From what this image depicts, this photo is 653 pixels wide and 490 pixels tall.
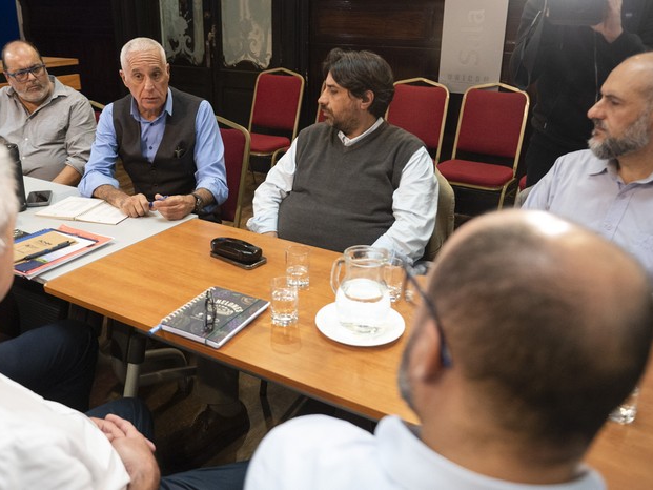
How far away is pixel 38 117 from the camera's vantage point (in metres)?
3.16

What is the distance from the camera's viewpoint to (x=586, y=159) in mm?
1881

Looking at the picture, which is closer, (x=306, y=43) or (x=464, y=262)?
(x=464, y=262)

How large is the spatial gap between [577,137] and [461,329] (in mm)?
2387

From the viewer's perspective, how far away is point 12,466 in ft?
2.76

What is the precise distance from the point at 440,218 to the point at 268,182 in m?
0.75

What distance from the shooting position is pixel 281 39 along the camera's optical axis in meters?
5.31

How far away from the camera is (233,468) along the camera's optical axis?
1335 millimetres

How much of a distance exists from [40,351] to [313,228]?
1067mm

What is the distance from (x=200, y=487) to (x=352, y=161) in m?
1.38

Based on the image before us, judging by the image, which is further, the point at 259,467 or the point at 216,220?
the point at 216,220

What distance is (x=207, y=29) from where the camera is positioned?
18.5 feet

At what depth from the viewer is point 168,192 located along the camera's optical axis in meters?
2.75

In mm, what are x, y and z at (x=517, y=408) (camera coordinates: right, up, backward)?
(180, -153, -525)

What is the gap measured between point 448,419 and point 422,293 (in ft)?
0.44

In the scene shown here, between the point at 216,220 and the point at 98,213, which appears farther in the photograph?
the point at 216,220

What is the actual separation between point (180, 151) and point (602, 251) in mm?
2402

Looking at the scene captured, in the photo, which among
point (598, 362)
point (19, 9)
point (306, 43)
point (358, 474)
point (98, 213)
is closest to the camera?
point (598, 362)

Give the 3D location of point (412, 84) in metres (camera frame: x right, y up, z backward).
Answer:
(0.75, 1.39, -4.86)

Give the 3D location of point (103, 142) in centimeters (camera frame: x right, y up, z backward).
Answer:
(-106, 49, -272)

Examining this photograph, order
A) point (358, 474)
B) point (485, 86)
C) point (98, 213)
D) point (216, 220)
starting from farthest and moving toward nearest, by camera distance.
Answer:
1. point (485, 86)
2. point (216, 220)
3. point (98, 213)
4. point (358, 474)

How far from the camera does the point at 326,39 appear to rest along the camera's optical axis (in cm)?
518

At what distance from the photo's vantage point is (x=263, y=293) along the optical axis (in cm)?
160
